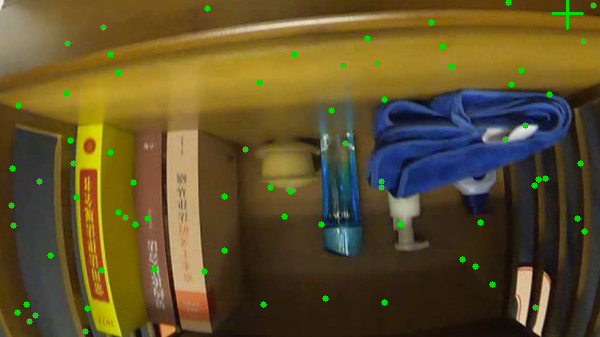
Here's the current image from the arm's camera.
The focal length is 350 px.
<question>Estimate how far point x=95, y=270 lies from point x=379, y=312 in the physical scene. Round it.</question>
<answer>about 41 cm</answer>
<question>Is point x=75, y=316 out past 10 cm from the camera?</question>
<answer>yes</answer>
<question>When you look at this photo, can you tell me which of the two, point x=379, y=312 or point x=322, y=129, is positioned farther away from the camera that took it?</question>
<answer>point x=379, y=312</answer>
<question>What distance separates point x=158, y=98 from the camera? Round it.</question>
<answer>about 24 cm</answer>
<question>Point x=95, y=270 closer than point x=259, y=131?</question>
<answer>yes</answer>
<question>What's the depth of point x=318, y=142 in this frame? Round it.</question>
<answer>about 49 cm</answer>
